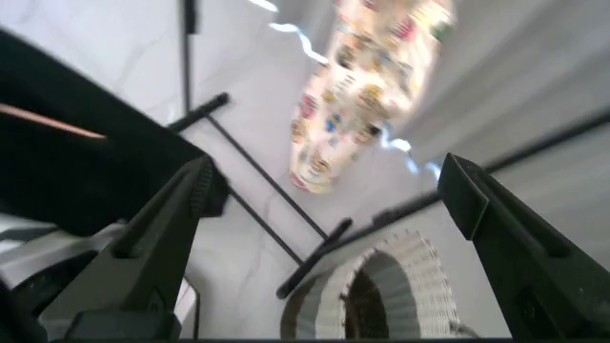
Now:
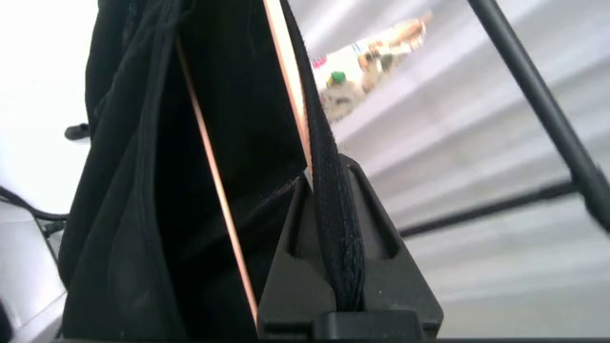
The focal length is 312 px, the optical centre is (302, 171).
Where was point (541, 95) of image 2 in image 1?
out of view
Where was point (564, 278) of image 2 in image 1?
out of view
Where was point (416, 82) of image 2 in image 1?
out of view
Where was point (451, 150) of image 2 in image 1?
[553, 35]
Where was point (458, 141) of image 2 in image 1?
[562, 20]
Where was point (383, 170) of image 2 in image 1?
[465, 86]
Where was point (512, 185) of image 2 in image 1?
out of view
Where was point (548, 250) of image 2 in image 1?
out of view
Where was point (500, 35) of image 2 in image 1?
out of view
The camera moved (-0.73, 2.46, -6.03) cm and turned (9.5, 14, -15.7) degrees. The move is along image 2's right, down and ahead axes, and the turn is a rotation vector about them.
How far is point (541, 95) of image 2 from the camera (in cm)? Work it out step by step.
Match in image 1: out of view, so can't triangulate
Depth ≈ 39.3 cm
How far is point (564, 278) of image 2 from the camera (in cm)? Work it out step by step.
Match in image 1: out of view, so can't triangulate
Depth ≈ 96.0 cm
